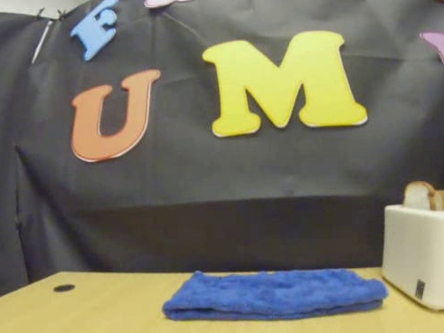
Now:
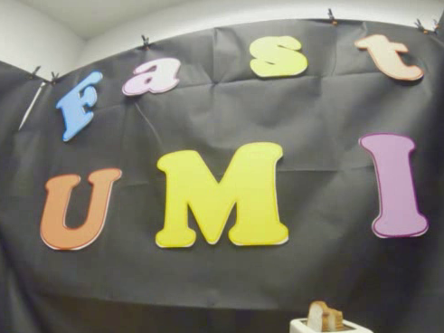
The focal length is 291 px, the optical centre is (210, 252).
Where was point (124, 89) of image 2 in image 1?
[146, 3]
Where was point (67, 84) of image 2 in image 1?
[78, 15]
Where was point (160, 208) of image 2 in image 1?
[213, 97]
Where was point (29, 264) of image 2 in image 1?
[63, 185]
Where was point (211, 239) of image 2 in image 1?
[279, 122]
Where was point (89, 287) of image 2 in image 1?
[138, 196]
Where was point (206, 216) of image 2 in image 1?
[270, 99]
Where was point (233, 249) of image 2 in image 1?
[306, 131]
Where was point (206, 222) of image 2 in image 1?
[270, 105]
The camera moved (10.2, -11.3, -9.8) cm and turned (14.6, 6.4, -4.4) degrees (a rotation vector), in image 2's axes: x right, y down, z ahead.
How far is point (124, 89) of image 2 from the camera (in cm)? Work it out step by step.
Same point in image 1: (146, 3)
Lens distortion: too large to triangulate
Estimated depth ≈ 98.8 cm
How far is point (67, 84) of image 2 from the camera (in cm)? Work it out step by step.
Same point in image 1: (78, 15)
Lens distortion: too large to triangulate
Estimated depth ≈ 113.2 cm
